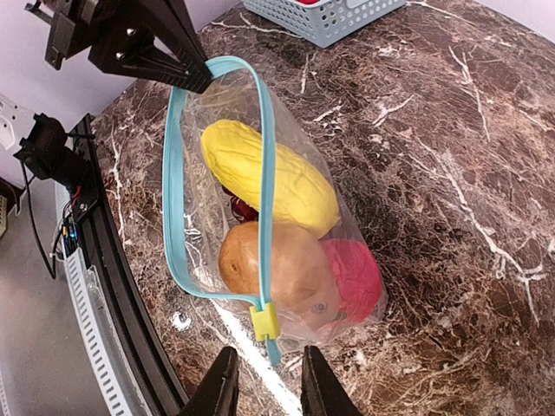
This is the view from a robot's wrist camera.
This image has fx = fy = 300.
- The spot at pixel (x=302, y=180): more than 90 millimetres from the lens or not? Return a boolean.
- true
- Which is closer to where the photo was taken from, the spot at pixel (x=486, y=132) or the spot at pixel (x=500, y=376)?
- the spot at pixel (x=500, y=376)
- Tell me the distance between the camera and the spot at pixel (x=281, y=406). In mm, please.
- ~229 millimetres
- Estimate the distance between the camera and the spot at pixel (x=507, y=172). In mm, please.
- ~238 millimetres
